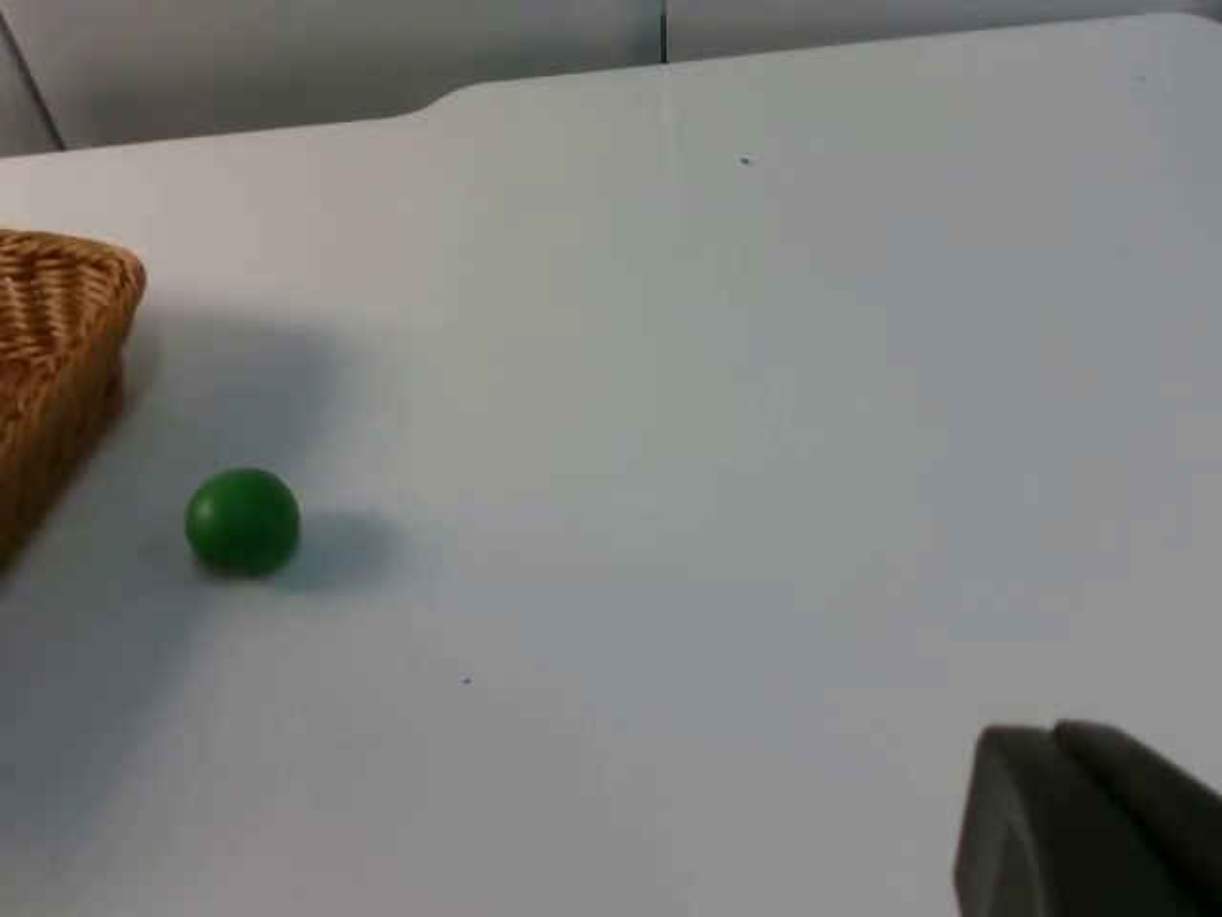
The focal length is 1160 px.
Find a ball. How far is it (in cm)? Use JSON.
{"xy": [241, 520], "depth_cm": 45.7}
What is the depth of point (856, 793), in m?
0.402
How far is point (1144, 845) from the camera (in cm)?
9.4
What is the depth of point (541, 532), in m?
0.490
